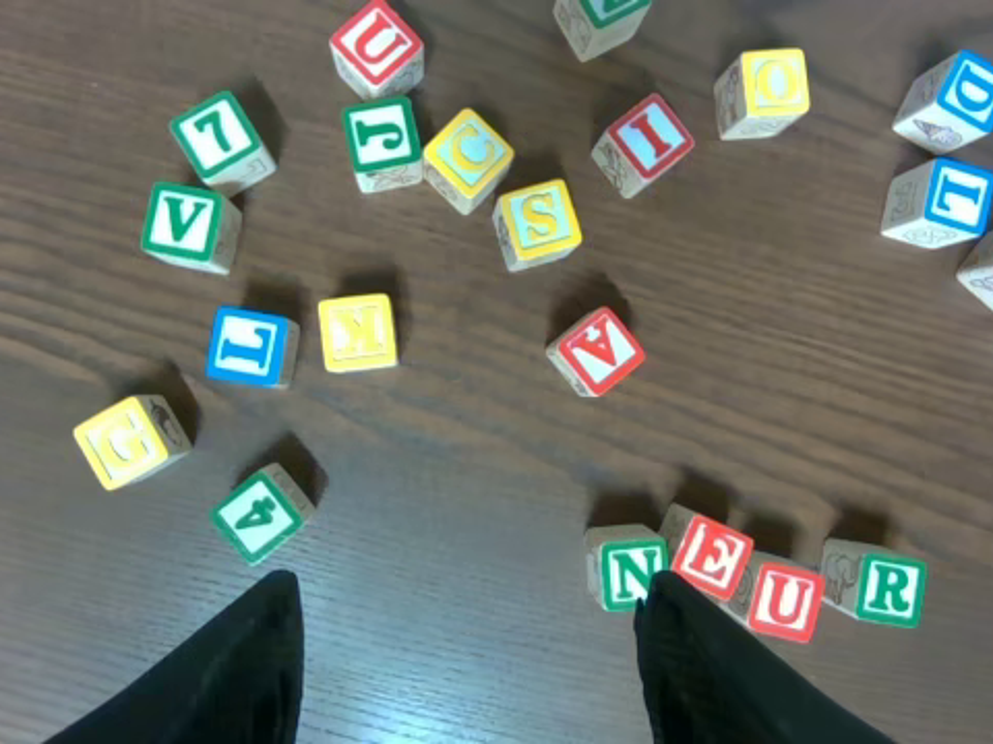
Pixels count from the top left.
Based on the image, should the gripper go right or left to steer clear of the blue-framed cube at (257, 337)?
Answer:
right
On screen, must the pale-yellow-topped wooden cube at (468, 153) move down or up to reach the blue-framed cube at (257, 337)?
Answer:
down
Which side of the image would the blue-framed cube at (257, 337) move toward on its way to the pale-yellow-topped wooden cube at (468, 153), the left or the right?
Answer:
right
